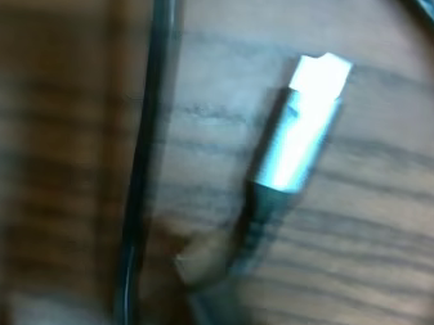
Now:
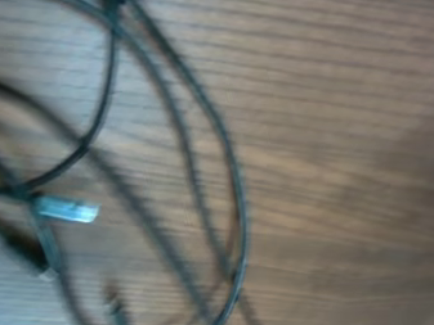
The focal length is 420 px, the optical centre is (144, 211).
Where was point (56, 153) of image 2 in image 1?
out of view
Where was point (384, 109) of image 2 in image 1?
out of view
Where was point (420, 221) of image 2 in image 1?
out of view
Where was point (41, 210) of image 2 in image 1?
out of view
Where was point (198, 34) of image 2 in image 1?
out of view
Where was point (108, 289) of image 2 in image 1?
out of view
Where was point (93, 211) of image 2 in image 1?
out of view
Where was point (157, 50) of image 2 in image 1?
out of view
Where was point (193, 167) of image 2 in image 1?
out of view
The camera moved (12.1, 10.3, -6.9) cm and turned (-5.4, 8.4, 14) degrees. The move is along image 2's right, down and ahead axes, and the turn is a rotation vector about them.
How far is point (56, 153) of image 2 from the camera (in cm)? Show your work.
In image 1: out of view, so can't triangulate
Depth by eye ~ 21.3 cm
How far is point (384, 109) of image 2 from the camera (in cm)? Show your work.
In image 1: out of view, so can't triangulate
Depth by eye ~ 26.6 cm
